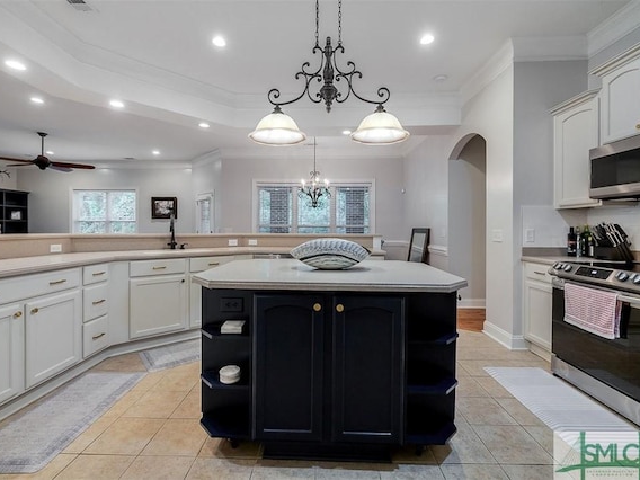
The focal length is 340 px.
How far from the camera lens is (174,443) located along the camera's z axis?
1.88m

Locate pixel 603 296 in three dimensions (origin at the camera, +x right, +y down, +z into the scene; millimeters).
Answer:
(1803, 363, 2249)

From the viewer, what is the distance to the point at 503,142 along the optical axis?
3.51 m

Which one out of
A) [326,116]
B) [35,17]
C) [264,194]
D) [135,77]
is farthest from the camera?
[264,194]

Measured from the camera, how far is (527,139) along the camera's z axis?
3.33 metres

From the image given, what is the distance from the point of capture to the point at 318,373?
1672 millimetres

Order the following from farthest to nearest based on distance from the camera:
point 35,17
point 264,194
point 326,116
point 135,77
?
point 264,194, point 326,116, point 135,77, point 35,17

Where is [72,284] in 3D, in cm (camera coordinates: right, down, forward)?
(-194, 35, 261)

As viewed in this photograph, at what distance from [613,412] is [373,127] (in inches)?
93.3

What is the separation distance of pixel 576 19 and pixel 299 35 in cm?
241

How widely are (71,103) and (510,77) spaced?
5102 mm

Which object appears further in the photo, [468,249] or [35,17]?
[468,249]

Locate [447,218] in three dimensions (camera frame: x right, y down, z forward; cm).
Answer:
(189, -33, 515)

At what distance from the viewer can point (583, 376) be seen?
8.18 feet

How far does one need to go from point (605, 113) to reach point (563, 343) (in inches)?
69.3

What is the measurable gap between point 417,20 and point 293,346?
9.49 ft

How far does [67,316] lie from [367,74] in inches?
148

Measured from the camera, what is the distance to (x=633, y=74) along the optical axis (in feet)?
7.90

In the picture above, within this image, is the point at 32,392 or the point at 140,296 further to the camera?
the point at 140,296

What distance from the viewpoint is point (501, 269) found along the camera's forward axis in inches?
140

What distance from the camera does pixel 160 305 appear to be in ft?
11.1

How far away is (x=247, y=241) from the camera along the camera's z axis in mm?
4749

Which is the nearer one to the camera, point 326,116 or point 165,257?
point 165,257
